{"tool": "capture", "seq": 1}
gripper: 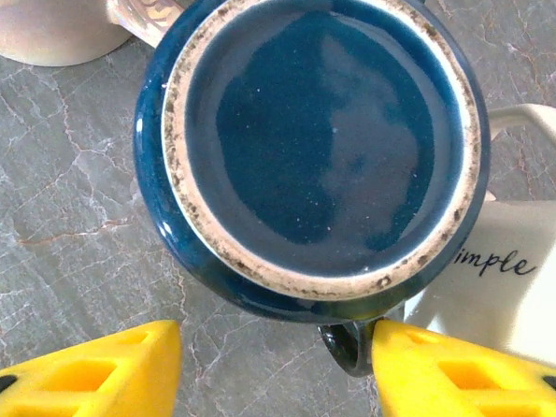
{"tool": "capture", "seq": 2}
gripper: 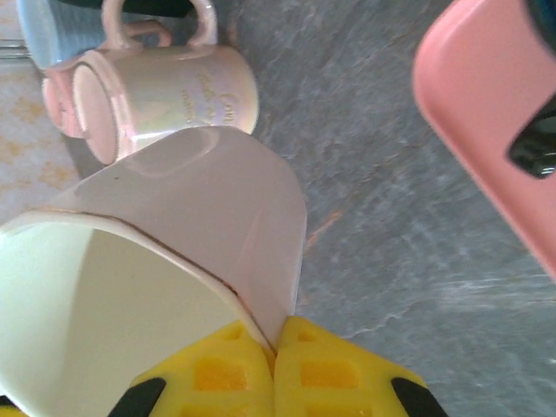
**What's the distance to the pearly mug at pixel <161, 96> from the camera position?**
23.7 cm.

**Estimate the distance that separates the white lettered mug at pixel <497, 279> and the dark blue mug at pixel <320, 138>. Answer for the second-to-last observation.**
Just about 6.0 cm.

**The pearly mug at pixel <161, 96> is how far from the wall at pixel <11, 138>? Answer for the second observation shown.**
Roughly 63.6 cm.

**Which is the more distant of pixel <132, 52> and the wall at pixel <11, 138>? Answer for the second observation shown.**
The wall at pixel <11, 138> is the farther one.

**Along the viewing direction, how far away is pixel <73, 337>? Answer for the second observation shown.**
Pixel <73, 337> sits about 11.3 cm away.

